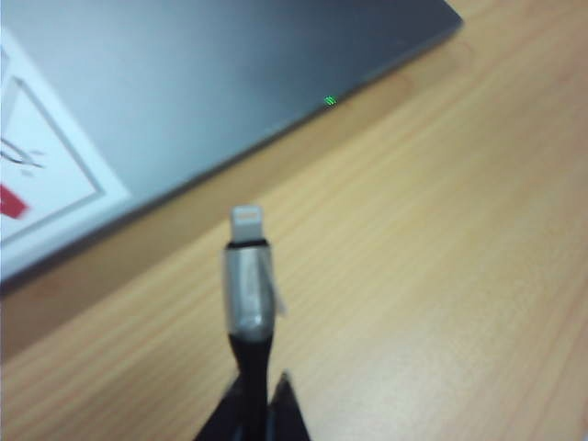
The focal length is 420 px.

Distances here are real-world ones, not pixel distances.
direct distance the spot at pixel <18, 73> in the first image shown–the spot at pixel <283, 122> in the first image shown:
4.1 in
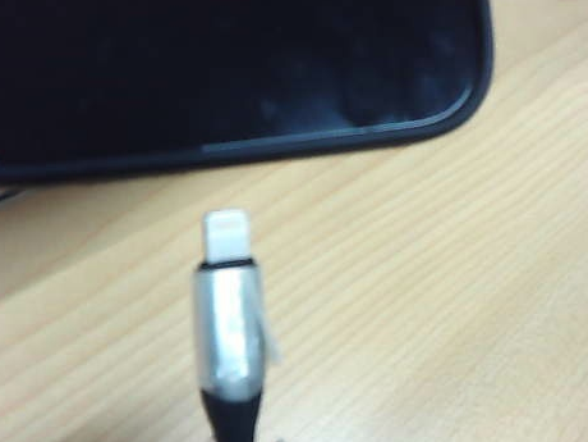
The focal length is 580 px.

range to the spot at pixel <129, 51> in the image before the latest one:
7.0 in
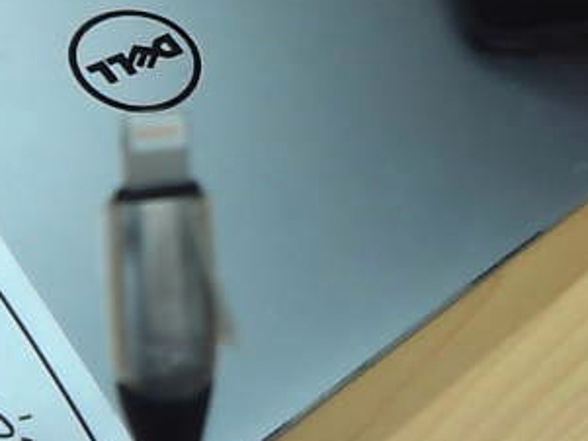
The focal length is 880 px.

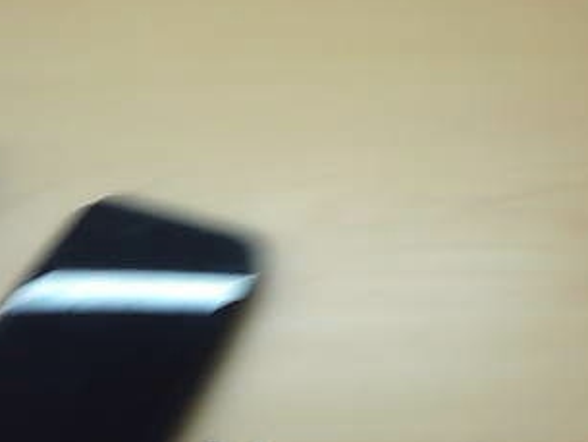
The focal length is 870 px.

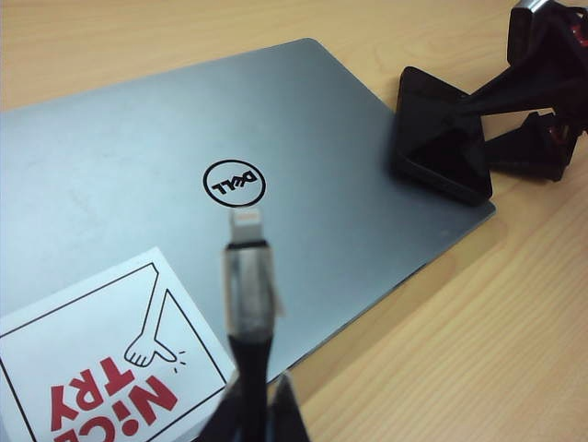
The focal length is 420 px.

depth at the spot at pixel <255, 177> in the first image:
7.6 in
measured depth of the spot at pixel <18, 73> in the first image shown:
6.3 in
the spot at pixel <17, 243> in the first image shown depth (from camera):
5.3 in
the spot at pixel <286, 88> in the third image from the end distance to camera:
10.8 in
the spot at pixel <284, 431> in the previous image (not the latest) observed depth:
11.8 in
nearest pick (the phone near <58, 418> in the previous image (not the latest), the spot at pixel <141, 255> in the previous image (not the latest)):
the phone near <58, 418> in the previous image (not the latest)
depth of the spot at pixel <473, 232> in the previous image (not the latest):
14.2 in
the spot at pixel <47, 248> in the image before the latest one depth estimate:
13.5 in
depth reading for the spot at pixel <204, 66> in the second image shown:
2.8 in
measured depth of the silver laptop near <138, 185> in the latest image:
10.0 in
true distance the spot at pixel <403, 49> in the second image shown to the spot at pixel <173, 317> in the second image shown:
3.8 in
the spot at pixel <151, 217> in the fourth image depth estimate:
13.9 in
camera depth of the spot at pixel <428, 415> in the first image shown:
6.7 in
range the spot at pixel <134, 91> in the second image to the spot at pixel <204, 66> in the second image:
0.3 in
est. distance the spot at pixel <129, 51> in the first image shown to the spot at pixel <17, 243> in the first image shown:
3.6 in
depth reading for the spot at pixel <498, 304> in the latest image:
11.2 in
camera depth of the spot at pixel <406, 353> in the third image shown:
10.3 in
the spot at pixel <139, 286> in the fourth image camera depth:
13.0 in
